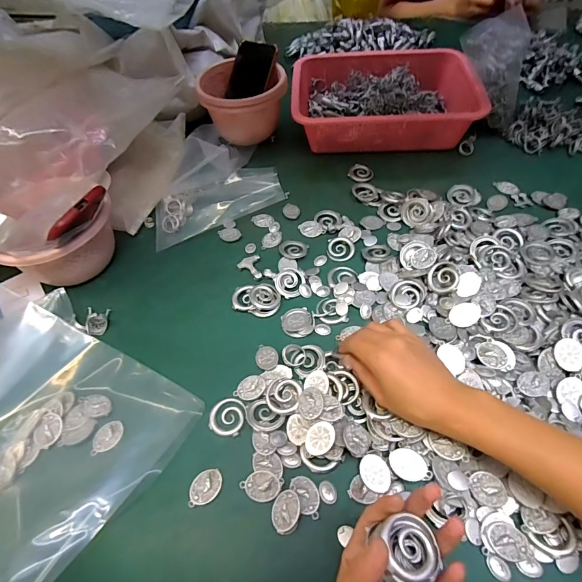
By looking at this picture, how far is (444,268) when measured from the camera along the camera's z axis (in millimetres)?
439

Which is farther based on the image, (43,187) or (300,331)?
(43,187)

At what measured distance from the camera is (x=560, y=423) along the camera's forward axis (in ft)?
1.155

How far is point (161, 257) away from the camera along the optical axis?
20.48 inches

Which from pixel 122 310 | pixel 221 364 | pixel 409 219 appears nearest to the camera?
pixel 221 364

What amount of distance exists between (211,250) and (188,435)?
249mm

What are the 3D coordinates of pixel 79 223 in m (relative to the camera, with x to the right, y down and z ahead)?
(-0.236, -0.075, 0.413)

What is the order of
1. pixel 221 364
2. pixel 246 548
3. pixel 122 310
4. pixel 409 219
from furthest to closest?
pixel 409 219 > pixel 122 310 > pixel 221 364 > pixel 246 548

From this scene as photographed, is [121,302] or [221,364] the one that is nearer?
[221,364]

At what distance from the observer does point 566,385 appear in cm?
37.1

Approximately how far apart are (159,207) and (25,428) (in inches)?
13.20

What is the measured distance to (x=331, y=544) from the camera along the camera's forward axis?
0.312 m

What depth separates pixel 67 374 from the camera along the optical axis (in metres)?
0.429

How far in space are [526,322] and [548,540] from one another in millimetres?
206

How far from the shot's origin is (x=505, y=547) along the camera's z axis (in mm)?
300

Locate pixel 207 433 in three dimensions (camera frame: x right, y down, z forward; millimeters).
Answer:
(-83, 143, 370)

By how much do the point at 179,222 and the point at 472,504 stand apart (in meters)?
0.487

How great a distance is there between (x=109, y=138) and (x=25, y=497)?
441 mm

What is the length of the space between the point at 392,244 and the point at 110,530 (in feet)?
1.442

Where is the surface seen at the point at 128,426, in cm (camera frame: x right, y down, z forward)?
(-16.6, 13.8, 37.9)

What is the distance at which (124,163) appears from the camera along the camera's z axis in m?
0.599

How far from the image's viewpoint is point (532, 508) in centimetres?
31.2

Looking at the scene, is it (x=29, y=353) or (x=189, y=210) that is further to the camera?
(x=189, y=210)
